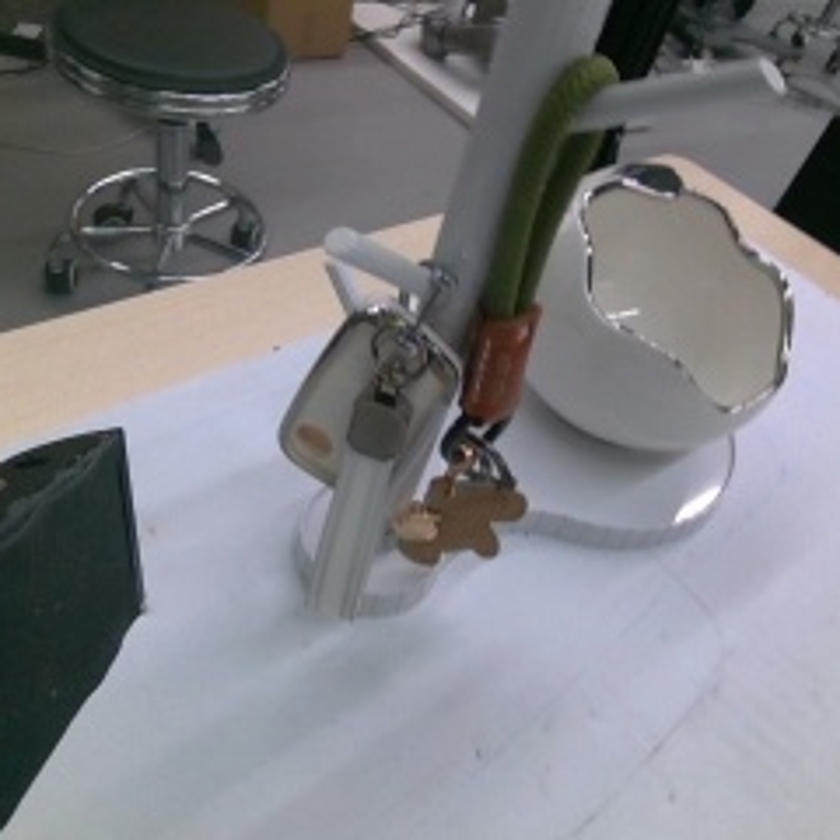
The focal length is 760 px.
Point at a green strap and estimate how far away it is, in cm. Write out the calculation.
Position in the image: (554, 159)
Opposite edges: (488, 316), (596, 58)
Size in the image = √((596 − 488)² + (316 − 58)²) = 280 px
True size ≈ 6.6 cm
Depth = focal length × true size ÷ size in the image = 760 × 6.6 ÷ 280 = 17.9 cm
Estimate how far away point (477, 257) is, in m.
0.19
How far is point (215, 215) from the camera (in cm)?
137.1
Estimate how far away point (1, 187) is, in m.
1.39
